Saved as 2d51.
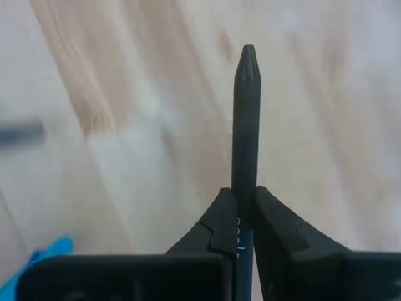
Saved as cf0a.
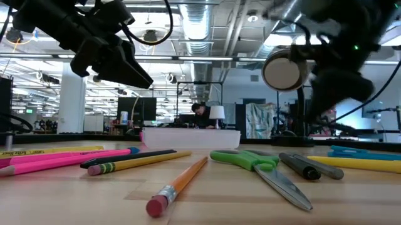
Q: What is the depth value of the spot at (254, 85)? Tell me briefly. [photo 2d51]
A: 92 millimetres from the camera.
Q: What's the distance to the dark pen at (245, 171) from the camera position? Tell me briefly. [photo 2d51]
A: 96 millimetres from the camera.
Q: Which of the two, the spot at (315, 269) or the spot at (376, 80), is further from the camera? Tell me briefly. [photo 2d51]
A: That would be the spot at (376, 80).
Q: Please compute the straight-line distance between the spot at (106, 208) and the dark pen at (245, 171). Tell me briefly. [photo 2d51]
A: Roughly 87 millimetres.
